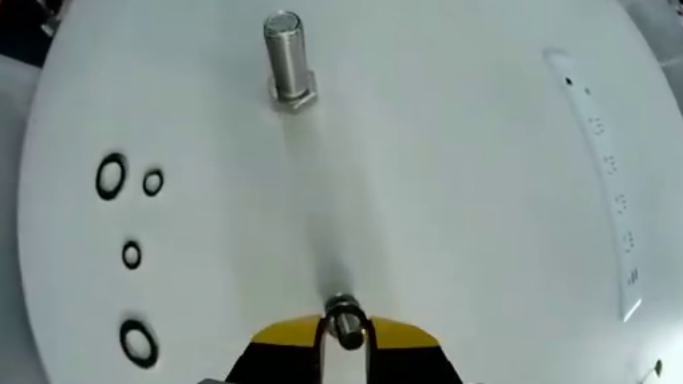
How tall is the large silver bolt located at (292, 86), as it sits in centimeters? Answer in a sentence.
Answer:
Its top is 6.6 centimetres up.
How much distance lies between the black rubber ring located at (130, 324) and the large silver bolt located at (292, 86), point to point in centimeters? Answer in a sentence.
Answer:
That's roughly 18.6 centimetres.
